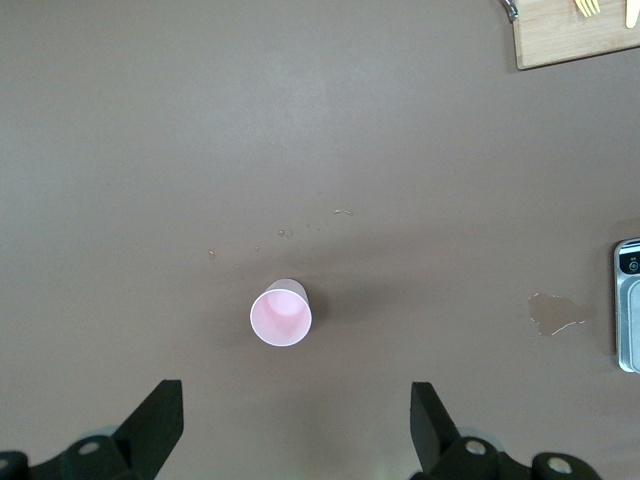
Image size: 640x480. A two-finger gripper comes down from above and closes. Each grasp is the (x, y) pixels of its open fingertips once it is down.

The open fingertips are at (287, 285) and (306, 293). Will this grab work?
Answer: No

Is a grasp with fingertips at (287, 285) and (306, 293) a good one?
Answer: No

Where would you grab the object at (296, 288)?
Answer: [[292, 298], [301, 280]]

